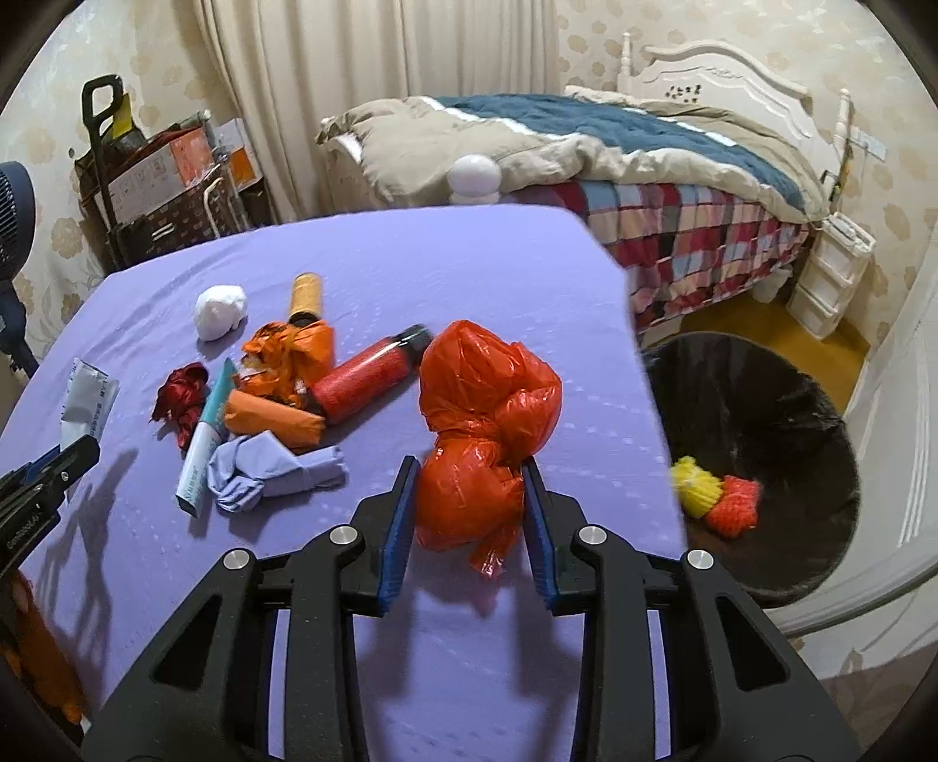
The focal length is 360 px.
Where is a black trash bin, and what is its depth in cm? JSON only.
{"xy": [737, 408], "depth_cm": 32.3}
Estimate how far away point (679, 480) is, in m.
0.309
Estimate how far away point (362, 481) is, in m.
0.149
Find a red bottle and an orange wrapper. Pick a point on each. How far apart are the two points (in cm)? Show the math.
Red bottle: at (392, 358), depth ≈ 17.4 cm
Orange wrapper: at (249, 414), depth ≈ 14.1 cm
Offset across the image ≈ 6.7 cm
Depth offset = 17.4 - 14.1 = 3.3 cm
Straight-line distance = √(offset across the image² + depth offset²) = √(6.7² + 3.3²) = 7.5 cm
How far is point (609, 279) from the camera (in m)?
0.249
